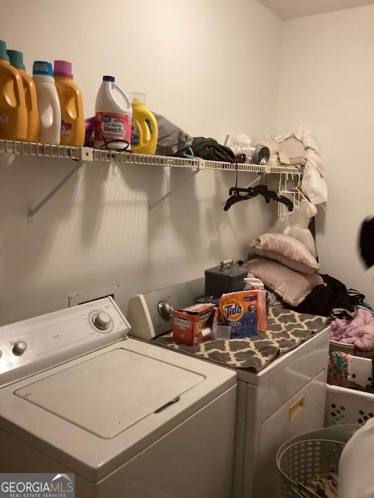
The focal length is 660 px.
> what is distance of the patterned blanket at (259, 344) to the camera
Approx. 2.44 m.
> What distance is the pink pillow at (284, 279) from the camera at?
Approx. 3.26 m.
> What is the direct line distance between the patterned blanket at (259, 344) and the yellow detergent bottle at (27, 96)?
Approx. 1.20 m.
> The washer lid: less than 1.5 m from camera? Yes or no?
No.
> What's the length of the vector from the white dryer at (258, 392) to the white detergent bottle at (47, 103)?
Approx. 1.17 m.
> the depth at the white detergent bottle at (47, 103)?
Approx. 2.04 m.
> What's the camera's distance to the white dryer at (258, 392)?
Approx. 2.22 m.
> What distance is the spot at pixel (46, 16) from the camera at?
Approx. 2.26 m.
